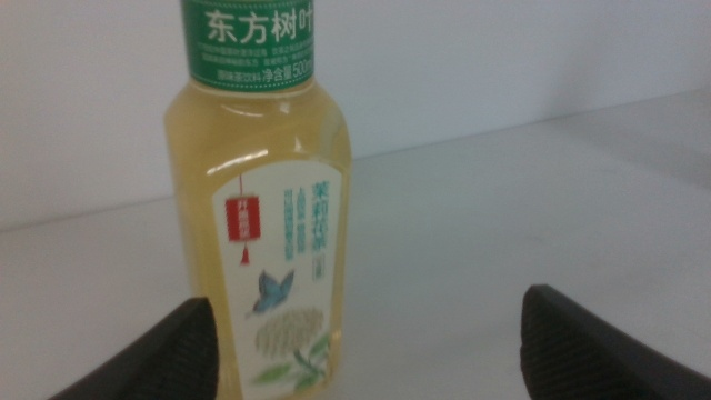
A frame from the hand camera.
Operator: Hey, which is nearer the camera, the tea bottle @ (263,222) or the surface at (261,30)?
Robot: The surface at (261,30)
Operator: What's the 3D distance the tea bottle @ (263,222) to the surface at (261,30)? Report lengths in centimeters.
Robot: 6.1 cm
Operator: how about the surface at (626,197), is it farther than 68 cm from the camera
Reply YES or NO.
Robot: NO
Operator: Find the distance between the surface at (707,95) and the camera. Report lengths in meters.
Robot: 0.592 m
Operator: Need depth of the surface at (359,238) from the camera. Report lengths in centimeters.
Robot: 34.7 cm
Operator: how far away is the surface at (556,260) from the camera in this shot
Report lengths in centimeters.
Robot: 33.6 cm
